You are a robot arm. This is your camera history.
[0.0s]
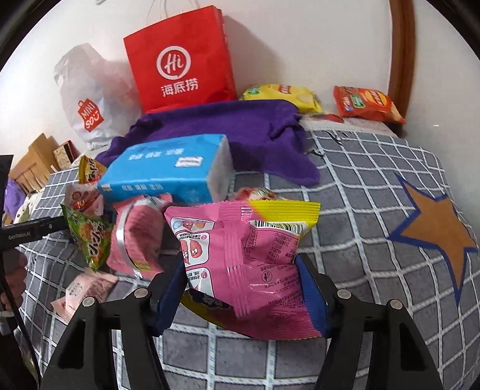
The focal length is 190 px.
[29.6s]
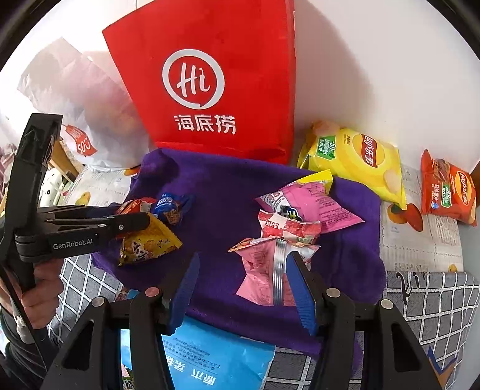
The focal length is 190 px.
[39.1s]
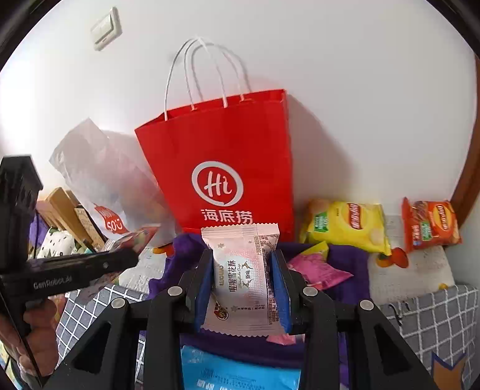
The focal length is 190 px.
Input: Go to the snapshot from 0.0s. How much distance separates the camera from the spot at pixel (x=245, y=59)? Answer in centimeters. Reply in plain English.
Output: 40.9 cm, roughly.
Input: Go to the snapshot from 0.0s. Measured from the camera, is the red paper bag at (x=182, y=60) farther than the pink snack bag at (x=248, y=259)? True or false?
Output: true
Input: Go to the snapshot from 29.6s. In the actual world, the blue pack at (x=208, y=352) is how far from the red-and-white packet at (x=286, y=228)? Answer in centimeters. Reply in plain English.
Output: Straight line: 13.3 cm.
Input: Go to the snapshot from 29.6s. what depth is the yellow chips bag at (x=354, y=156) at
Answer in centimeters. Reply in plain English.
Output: About 24.0 cm from the camera.
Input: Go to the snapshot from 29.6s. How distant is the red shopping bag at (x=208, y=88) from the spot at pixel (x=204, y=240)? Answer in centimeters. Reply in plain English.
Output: Best guess: 18.6 cm.
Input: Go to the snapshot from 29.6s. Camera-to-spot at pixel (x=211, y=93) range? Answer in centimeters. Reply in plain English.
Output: It's about 20.2 cm away.
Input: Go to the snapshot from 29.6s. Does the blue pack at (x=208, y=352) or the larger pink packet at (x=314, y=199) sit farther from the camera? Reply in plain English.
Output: The larger pink packet is farther.
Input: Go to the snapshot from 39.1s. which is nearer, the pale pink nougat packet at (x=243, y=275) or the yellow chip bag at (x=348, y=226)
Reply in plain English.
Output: Closer: the pale pink nougat packet
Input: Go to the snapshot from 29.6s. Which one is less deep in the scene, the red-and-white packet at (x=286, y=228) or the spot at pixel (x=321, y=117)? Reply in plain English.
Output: It looks like the red-and-white packet at (x=286, y=228) is nearer.
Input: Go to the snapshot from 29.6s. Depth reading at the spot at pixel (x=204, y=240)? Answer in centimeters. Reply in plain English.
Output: 23.7 cm from the camera.
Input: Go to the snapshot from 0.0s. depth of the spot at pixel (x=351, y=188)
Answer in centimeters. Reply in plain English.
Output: 20.2 cm, roughly.
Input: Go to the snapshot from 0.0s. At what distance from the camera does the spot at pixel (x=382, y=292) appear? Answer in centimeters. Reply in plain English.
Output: About 10.9 cm from the camera.
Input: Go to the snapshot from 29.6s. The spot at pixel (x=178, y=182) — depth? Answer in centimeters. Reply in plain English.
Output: It's about 30.0 cm away.
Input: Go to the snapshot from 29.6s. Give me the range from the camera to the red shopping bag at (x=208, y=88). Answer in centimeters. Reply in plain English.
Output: It's roughly 19.6 cm from the lens.
